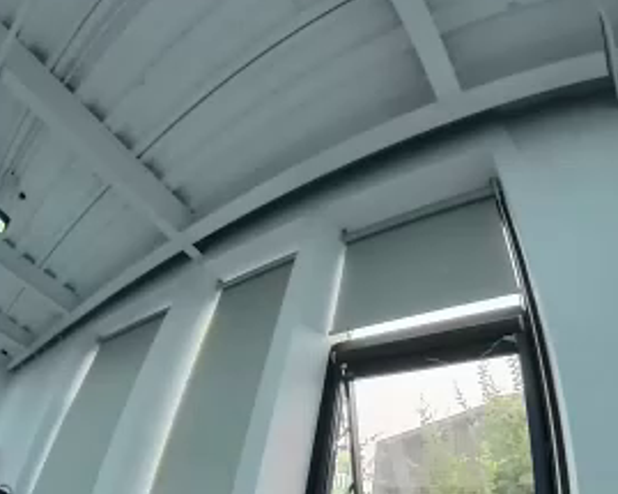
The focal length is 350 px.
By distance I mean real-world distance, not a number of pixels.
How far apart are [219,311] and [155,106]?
119.7cm

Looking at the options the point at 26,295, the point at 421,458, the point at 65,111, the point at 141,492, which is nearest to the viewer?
the point at 421,458

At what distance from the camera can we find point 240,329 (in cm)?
176.0

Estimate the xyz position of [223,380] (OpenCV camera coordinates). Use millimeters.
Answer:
(-413, 611, 1545)

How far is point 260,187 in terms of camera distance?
185.7 cm

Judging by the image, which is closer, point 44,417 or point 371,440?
point 371,440

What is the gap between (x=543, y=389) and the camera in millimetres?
762

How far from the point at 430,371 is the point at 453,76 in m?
1.15

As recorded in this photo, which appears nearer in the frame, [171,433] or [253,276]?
[171,433]

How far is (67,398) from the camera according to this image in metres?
2.65

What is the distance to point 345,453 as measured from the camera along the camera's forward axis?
113.9 cm

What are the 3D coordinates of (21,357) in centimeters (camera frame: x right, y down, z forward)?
(-418.8, 129.7, 414.2)

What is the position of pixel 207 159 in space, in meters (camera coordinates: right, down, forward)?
(-0.574, -0.513, 2.050)

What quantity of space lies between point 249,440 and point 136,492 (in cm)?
88.6

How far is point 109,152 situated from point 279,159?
99.5 cm

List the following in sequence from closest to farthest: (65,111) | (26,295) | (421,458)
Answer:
(421,458) < (65,111) < (26,295)

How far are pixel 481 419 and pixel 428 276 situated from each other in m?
0.56

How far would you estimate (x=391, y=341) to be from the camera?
3.877 ft

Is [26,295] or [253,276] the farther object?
[26,295]

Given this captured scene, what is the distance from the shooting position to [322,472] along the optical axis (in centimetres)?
95.7

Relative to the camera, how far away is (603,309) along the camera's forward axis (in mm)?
621

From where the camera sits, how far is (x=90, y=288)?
10.292 ft

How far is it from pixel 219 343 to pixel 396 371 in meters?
0.99
